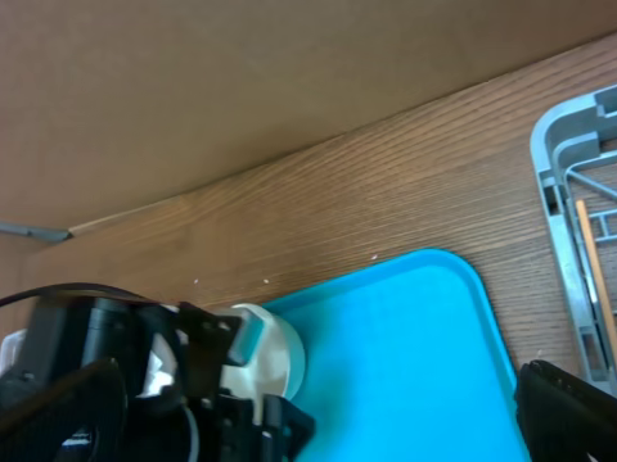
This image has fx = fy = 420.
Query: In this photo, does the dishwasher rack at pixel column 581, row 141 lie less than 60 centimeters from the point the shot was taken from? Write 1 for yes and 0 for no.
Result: 1
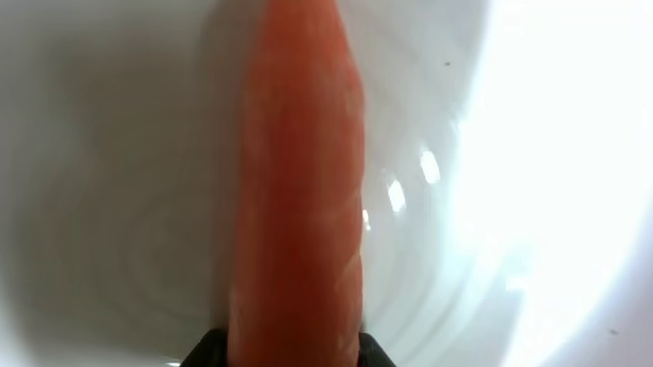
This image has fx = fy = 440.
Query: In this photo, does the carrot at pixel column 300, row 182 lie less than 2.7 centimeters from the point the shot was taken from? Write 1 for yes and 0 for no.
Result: 0
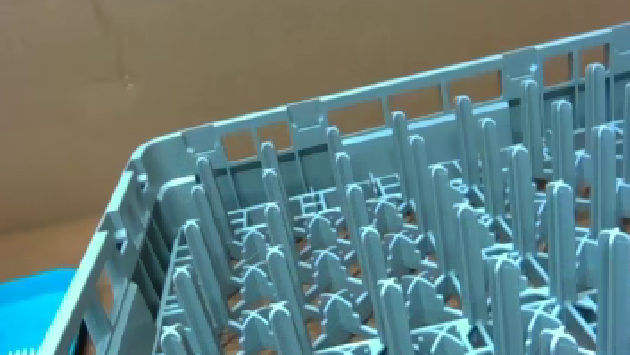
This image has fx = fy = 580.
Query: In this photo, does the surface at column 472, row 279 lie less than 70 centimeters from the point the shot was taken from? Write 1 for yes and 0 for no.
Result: 1
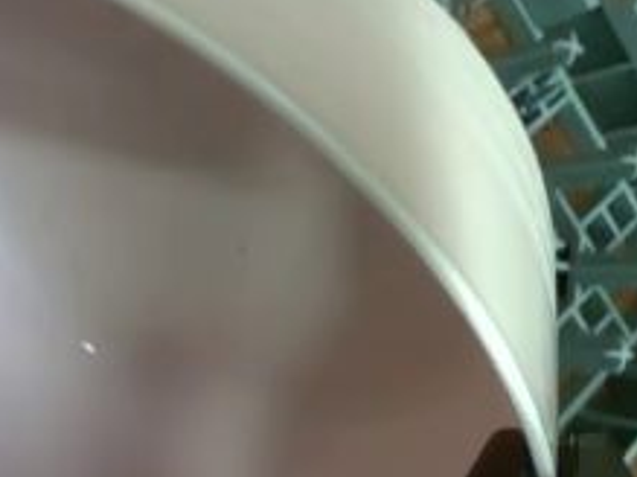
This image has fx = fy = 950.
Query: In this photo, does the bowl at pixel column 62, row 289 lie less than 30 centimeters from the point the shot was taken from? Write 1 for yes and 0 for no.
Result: 1
